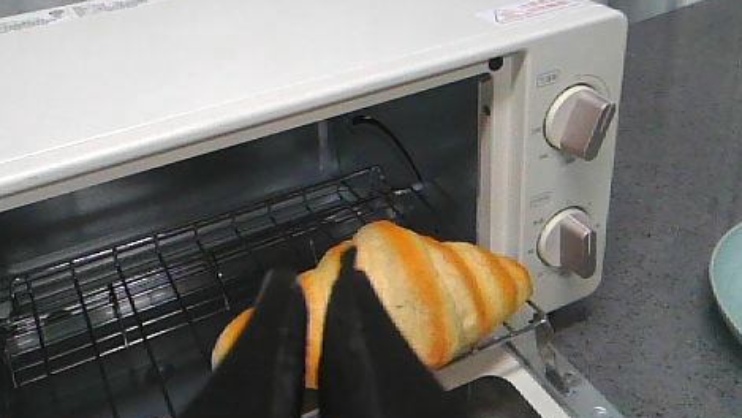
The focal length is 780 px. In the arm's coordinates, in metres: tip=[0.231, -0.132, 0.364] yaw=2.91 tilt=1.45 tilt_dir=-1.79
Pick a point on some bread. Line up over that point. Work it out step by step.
Bread: at (446, 293)
Spot straight below the gripper: below the image
Error right in the image ≈ 0.051 m
Error up in the image ≈ 0.177 m
Image right, in the arm's axes = (cos(yaw), sin(yaw)) = (cos(2.91), sin(2.91)) = (-0.973, 0.230)
Image up, in the arm's axes = (-sin(yaw), cos(yaw)) = (-0.230, -0.973)
Move = error right × image right + error up × image up = 0.051 × (-0.973, 0.230) + 0.177 × (-0.230, -0.973) = (-0.090, -0.160) m
New position = tip + move = (0.231, -0.132) + (-0.090, -0.160) = (0.141, -0.292) m
Length of the move = √((-0.090)² + (-0.160)²) = 0.184 m
Lined up before the move (within 0.02 m)? 0.184 ≥ 0.02, so no
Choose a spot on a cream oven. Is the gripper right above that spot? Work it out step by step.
Cream oven: at (78, 182)
Spot straight below the gripper: below the image
Error right in the image ≈ -0.093 m
Error up in the image ≈ 0.162 m
Image right, in the arm's axes = (cos(yaw), sin(yaw)) = (cos(2.91), sin(2.91)) = (-0.973, 0.230)
Image up, in the arm's axes = (-sin(yaw), cos(yaw)) = (-0.230, -0.973)
Move = error right × image right + error up × image up = -0.093 × (-0.973, 0.230) + 0.162 × (-0.230, -0.973) = (0.053, -0.179) m
New position = tip + move = (0.231, -0.132) + (0.053, -0.179) = (0.284, -0.311) m
Length of the move = √(0.053² + (-0.179)²) = 0.187 m
Lined up (within 0.02 m)? 0.187 ≥ 0.02, so no
